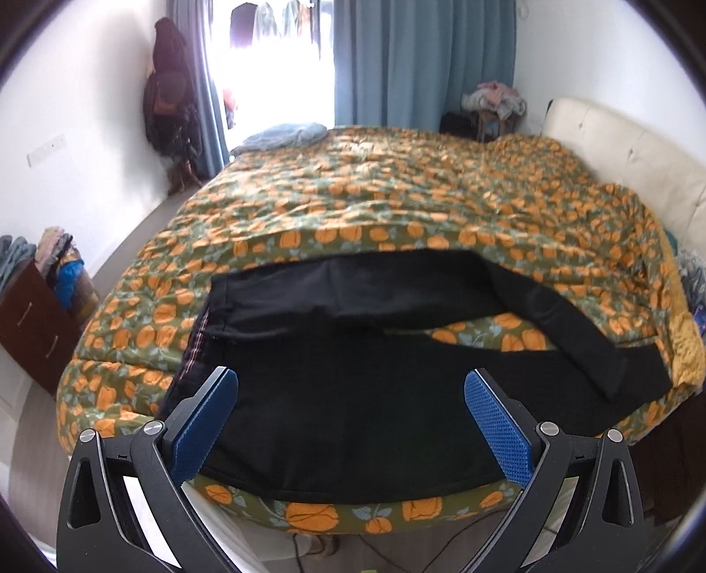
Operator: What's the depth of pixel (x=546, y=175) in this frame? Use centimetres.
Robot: 91.1 centimetres.
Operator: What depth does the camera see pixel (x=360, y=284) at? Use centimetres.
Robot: 46.3 centimetres.
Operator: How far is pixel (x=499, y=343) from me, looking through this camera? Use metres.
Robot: 0.382 metres.
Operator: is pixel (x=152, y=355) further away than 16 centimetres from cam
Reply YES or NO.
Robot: YES.
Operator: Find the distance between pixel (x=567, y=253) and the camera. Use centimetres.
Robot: 54.9 centimetres.
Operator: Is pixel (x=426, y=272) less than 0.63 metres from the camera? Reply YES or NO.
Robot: YES.
